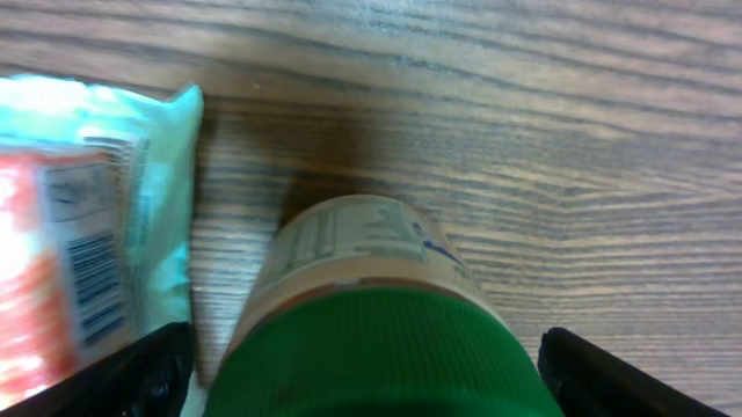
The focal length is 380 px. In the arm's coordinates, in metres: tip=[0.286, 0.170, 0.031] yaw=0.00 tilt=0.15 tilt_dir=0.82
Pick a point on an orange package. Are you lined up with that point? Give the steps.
Orange package: pixel (65, 328)
Spot straight below the gripper: (356, 270)
Offset right in the image ≈ -0.065 m
Offset up in the image ≈ 0.014 m (as if seen from straight overhead; perspective puts the point's pixel below the landing spot)
Image right, in the arm's axes = (cos(yaw), sin(yaw)) = (cos(0.00), sin(0.00)) = (1.000, 0.000)
Image up, in the arm's axes = (-sin(yaw), cos(yaw)) = (0.000, 1.000)
Move = offset right × image right + offset up × image up = -0.065 × (1.000, 0.000) + 0.014 × (0.000, 1.000) = (-0.065, 0.014) m
Goal = tip + move = (0.286, 0.170) + (-0.065, 0.014) = (0.221, 0.184) m
Distance to move = √((-0.065)² + 0.014²) = 0.066 m
Lined up (within 0.02 m)? 0.066 ≥ 0.02, so no
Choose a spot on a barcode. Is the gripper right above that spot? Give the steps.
Barcode: pixel (91, 250)
Spot straight below the gripper: (356, 270)
Offset right in the image ≈ -0.061 m
Offset up in the image ≈ 0.028 m
Image right, in the arm's axes = (cos(yaw), sin(yaw)) = (cos(0.00), sin(0.00)) = (1.000, 0.000)
Image up, in the arm's axes = (-sin(yaw), cos(yaw)) = (0.000, 1.000)
Move = offset right × image right + offset up × image up = -0.061 × (1.000, 0.000) + 0.028 × (0.000, 1.000) = (-0.061, 0.028) m
Goal = tip + move = (0.286, 0.170) + (-0.061, 0.028) = (0.225, 0.198) m
Distance to move = √((-0.061)² + 0.028²) = 0.067 m
Lined up (within 0.02 m)? 0.067 ≥ 0.02, so no
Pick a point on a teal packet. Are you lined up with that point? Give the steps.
Teal packet: pixel (67, 111)
Spot straight below the gripper: (356, 270)
Offset right in the image ≈ -0.079 m
Offset up in the image ≈ 0.056 m
Image right, in the arm's axes = (cos(yaw), sin(yaw)) = (cos(0.00), sin(0.00)) = (1.000, 0.000)
Image up, in the arm's axes = (-sin(yaw), cos(yaw)) = (0.000, 1.000)
Move = offset right × image right + offset up × image up = -0.079 × (1.000, 0.000) + 0.056 × (0.000, 1.000) = (-0.079, 0.056) m
Goal = tip + move = (0.286, 0.170) + (-0.079, 0.056) = (0.207, 0.226) m
Distance to move = √((-0.079)² + 0.056²) = 0.097 m
Lined up (within 0.02 m)? 0.097 ≥ 0.02, so no
